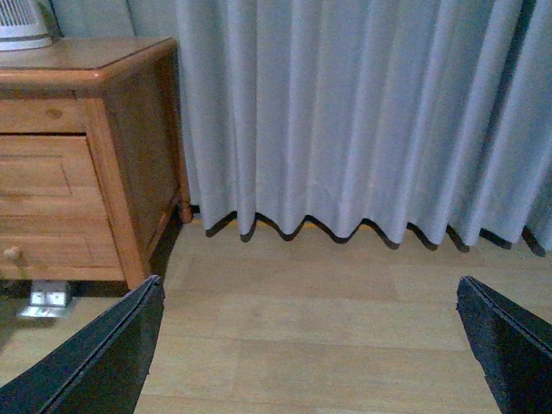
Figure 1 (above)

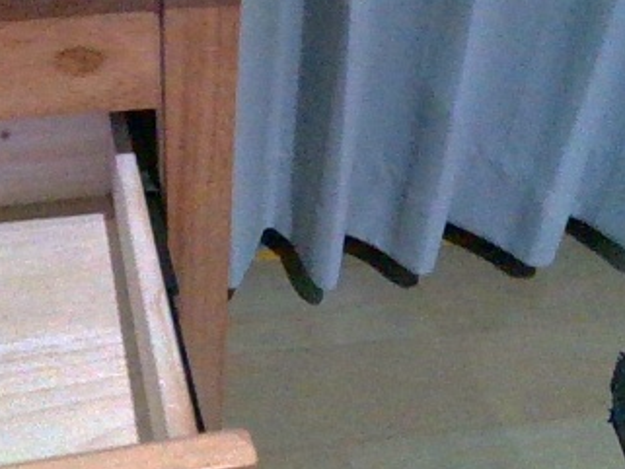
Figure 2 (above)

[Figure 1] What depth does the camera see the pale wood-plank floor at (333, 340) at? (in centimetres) 73.0
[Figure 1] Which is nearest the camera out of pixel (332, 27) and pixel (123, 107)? pixel (123, 107)
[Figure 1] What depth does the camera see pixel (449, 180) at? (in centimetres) 87.6
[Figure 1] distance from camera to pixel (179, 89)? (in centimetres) 84.7
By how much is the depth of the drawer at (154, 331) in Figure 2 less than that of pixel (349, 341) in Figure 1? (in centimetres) 42.2
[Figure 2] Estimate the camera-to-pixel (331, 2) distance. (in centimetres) 73.5
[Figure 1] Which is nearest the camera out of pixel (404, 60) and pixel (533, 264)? pixel (404, 60)
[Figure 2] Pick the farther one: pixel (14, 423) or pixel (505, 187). pixel (505, 187)
